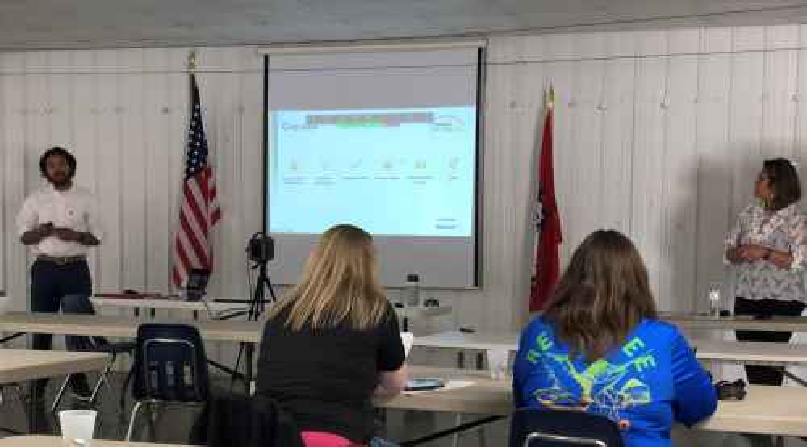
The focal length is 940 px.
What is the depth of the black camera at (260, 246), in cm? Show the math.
Endpoints: (260, 232), (260, 263)
True span ≈ 21.0 cm
Span in the image = 263 − 232 = 31 px
Distance = focal length × true span ÷ span in the image = 940 × 21.0 ÷ 31 = 636.8 cm
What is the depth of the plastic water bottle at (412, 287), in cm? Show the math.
Endpoints: (412, 273), (412, 306)
True span ≈ 23.9 cm
Span in the image = 306 − 273 = 33 px
Distance = focal length × true span ÷ span in the image = 940 × 23.9 ÷ 33 = 680.8 cm
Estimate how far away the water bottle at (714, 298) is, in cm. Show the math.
Endpoints: (714, 283), (714, 317)
True span ≈ 20.0 cm
Span in the image = 317 − 283 = 34 px
Distance = focal length × true span ÷ span in the image = 940 × 20.0 ÷ 34 = 552.9 cm
